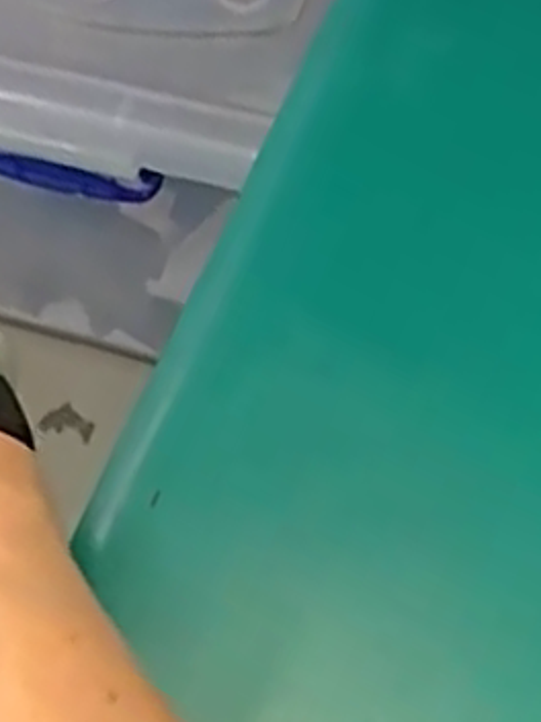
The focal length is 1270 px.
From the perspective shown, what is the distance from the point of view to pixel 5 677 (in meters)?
0.250

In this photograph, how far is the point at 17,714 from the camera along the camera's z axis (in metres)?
0.245

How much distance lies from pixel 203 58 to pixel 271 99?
70 millimetres

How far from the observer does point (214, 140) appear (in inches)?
33.18

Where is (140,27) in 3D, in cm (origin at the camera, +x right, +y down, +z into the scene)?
(-9.6, -24.5, 91.9)

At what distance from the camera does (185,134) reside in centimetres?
85.0

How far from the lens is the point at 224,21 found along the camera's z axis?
36.03 inches

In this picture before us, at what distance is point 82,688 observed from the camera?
0.252 m

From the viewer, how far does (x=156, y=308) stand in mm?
1167

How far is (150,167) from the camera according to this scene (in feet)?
2.825

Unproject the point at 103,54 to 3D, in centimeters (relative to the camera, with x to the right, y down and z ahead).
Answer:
(-12.2, -22.3, 90.8)

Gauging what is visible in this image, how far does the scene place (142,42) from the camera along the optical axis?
906 mm

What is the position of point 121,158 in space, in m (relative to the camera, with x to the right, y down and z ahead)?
(-0.103, -0.141, 0.872)
